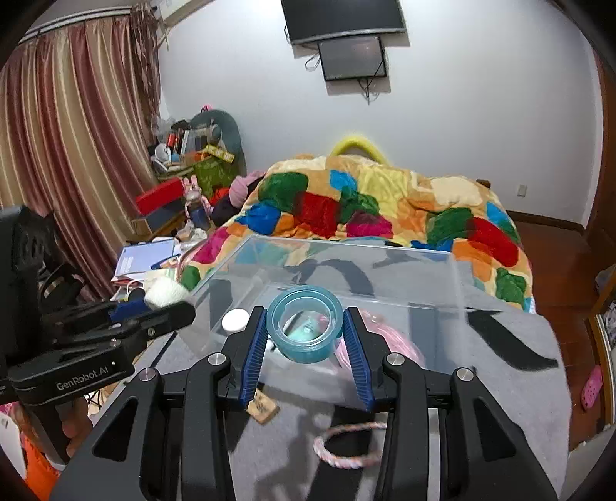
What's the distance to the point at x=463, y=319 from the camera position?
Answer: 6.2 inches
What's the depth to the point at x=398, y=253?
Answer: 9.6 inches
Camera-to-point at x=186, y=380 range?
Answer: 2.6 inches
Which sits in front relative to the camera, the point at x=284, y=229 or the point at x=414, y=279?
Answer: The point at x=414, y=279
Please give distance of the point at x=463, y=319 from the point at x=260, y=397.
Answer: 7.5 inches
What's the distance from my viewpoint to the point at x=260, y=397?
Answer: 7.4 inches
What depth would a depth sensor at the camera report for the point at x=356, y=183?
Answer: 29.4 inches
